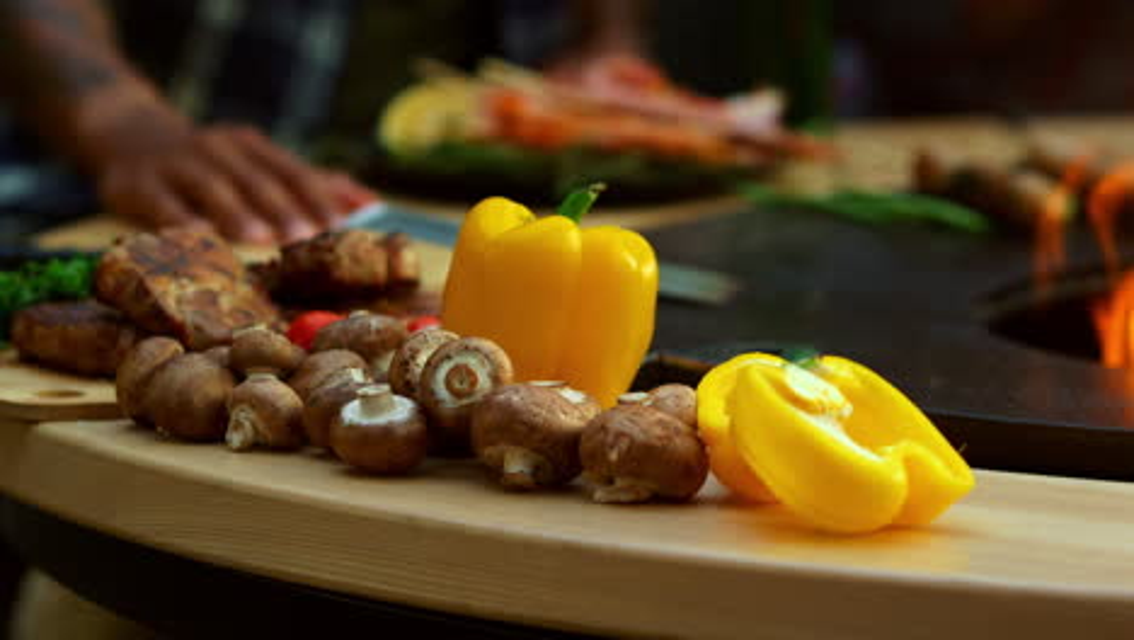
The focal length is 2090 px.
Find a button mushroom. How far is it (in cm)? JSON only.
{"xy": [531, 432], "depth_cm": 76.3}
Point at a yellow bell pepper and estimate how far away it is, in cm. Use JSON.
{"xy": [839, 444], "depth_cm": 74.2}
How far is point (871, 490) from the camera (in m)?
0.737
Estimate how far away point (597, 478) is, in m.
0.764
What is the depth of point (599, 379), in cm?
84.2
